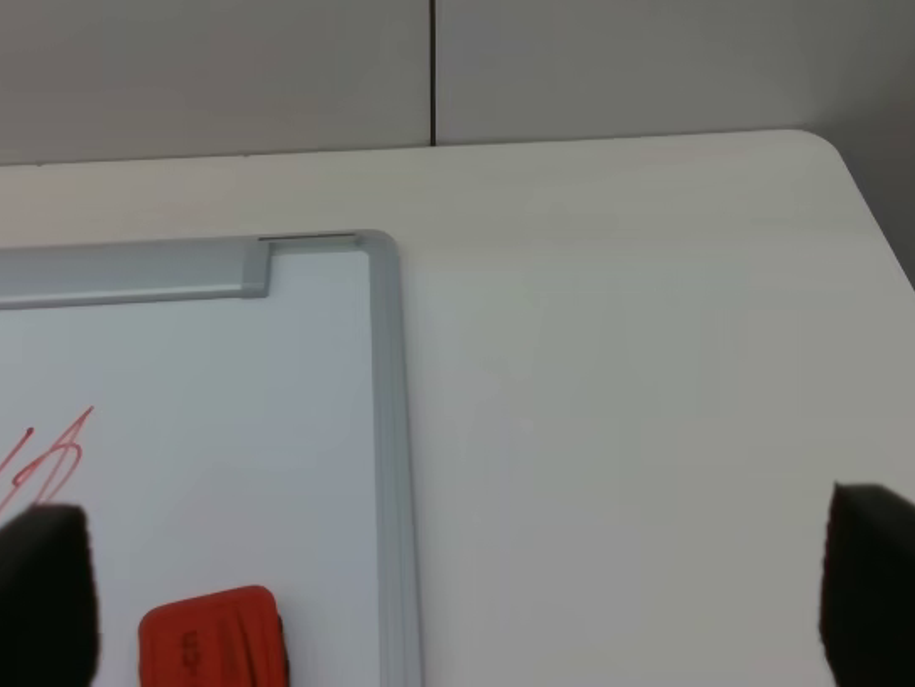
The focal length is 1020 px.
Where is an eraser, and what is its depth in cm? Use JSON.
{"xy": [214, 640], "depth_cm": 39.9}
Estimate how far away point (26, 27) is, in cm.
56.3
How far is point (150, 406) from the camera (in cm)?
51.0
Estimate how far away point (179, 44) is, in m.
0.58
